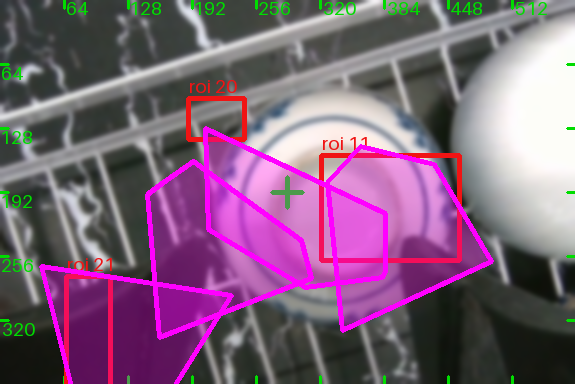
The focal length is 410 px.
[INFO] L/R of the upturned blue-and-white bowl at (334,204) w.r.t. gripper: right
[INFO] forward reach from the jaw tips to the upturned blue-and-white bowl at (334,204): 0.4 inches
